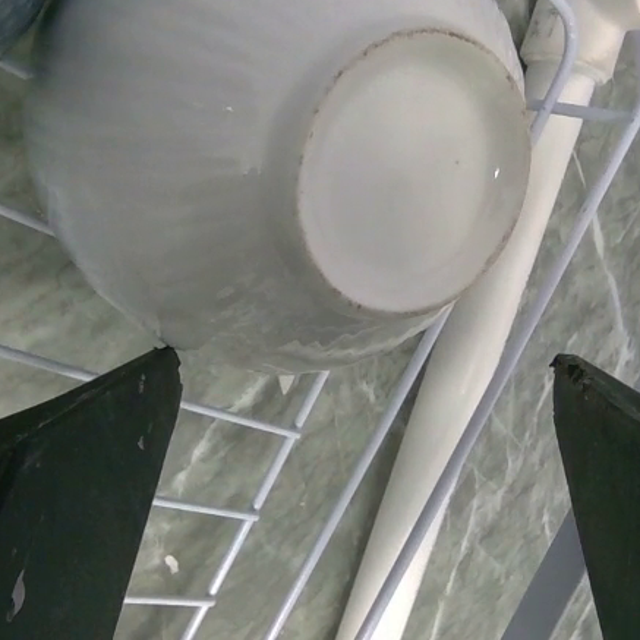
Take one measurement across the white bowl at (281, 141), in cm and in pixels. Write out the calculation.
Real size ≈ 9.2 cm
Edge pixels: (31, 154), (529, 154)
Apparent size = 529 - 31 = 498 px
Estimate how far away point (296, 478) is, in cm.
23.7
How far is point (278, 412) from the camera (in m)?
0.223
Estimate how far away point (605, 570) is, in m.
0.112
